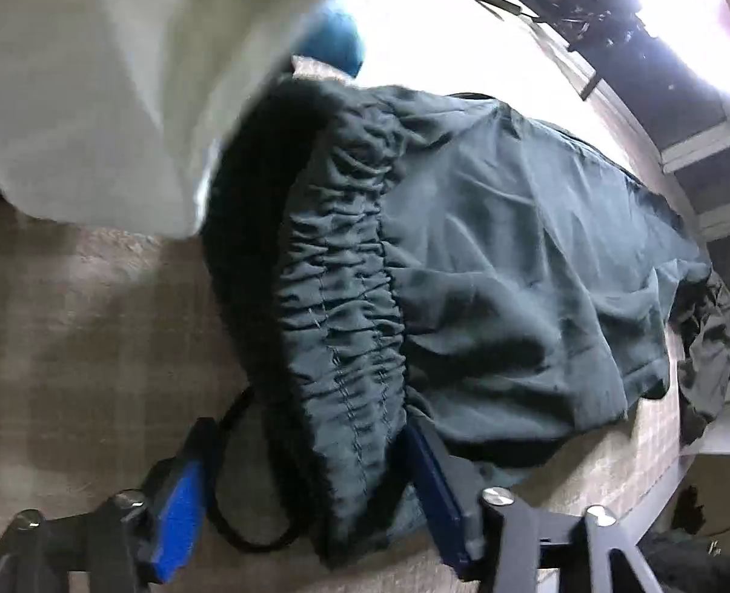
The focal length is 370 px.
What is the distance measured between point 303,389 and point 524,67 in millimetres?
399

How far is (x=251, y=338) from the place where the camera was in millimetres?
106

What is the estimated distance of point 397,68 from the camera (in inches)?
7.70

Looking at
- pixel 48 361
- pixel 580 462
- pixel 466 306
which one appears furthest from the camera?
pixel 580 462

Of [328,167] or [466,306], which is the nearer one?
[328,167]

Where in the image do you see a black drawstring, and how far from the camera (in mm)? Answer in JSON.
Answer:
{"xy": [260, 547], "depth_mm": 103}

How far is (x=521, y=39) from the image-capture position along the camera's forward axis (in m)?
0.361

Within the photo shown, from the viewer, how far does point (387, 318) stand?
113mm

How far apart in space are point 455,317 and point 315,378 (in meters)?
0.055

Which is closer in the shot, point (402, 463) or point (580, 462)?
point (402, 463)

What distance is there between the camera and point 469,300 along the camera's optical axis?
0.419 ft

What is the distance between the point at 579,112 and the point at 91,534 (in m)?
0.542

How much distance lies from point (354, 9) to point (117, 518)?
28.7 centimetres

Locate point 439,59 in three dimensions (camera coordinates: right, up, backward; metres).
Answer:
(0.058, 0.169, -0.225)

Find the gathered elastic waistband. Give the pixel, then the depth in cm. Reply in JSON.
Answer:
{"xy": [342, 303], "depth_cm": 10.4}

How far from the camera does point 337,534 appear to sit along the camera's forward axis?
0.093m

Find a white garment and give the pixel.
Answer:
(76, 68)

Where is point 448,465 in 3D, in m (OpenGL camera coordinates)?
(0.023, -0.043, -0.088)

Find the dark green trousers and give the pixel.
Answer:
(489, 279)

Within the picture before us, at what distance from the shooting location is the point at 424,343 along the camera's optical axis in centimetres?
12.0

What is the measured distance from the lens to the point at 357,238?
0.109 metres
